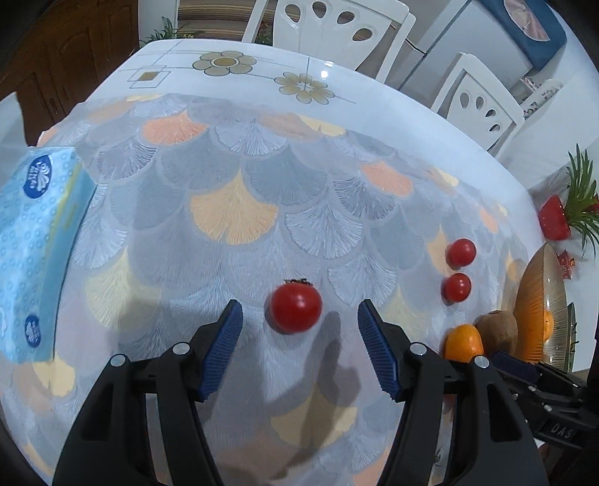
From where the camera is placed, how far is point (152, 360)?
0.07m

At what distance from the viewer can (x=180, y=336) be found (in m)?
0.11

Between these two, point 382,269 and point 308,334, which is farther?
point 382,269

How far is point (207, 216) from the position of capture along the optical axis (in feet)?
0.45

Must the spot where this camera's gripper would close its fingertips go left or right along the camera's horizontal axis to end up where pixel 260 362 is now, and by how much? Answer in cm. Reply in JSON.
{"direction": "left", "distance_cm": 2.3}

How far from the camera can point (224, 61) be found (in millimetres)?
223

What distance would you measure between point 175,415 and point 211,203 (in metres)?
0.12

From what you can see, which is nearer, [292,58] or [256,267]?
[256,267]

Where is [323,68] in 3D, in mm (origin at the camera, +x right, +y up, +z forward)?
(36, 274, 275)

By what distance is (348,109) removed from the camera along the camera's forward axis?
0.24 metres

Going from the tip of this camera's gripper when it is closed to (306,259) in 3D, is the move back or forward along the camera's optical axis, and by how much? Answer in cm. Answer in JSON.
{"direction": "forward", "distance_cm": 1.9}

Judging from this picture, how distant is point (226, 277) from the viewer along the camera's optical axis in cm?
13.2

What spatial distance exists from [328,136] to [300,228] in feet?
0.36

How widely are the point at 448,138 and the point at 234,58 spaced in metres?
0.37

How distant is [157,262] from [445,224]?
0.832ft

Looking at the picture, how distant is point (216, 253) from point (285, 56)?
0.32 meters

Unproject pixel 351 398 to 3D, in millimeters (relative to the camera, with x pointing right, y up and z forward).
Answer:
(35, -101, 128)

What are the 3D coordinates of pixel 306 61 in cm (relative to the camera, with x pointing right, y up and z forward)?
(1.1, 28.6, 27.2)

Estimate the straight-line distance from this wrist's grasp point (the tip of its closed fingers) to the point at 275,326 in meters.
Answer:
0.02

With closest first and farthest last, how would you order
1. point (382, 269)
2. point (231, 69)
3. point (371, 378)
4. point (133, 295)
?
1. point (133, 295)
2. point (371, 378)
3. point (382, 269)
4. point (231, 69)

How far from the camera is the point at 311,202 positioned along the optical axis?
161 mm

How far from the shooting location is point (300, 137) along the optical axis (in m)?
0.18

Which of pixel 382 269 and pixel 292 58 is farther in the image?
pixel 292 58

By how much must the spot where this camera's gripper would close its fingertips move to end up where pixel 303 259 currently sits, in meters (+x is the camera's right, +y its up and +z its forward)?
(0.002, 0.027, 0.019)

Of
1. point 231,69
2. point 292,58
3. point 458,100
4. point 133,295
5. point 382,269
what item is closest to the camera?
point 133,295

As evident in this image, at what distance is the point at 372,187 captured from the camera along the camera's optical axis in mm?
184

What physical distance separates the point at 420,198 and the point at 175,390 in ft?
0.77
